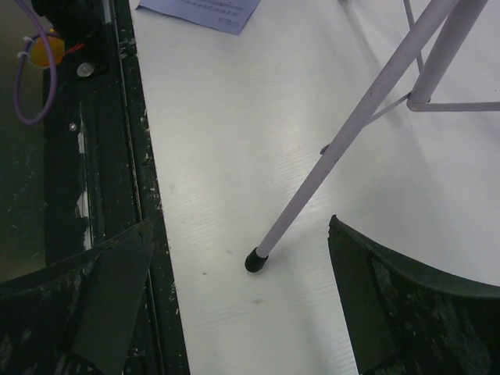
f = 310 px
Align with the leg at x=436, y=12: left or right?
right
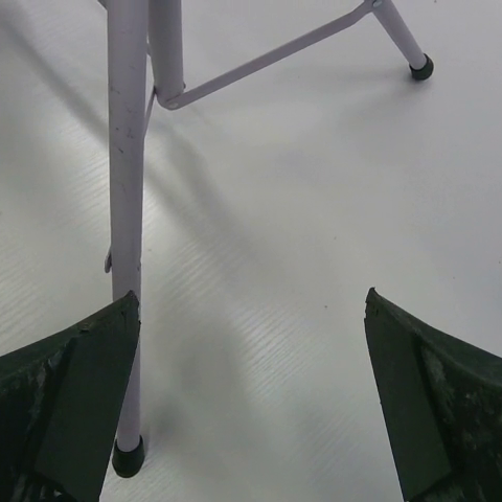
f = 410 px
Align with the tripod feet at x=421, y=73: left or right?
right
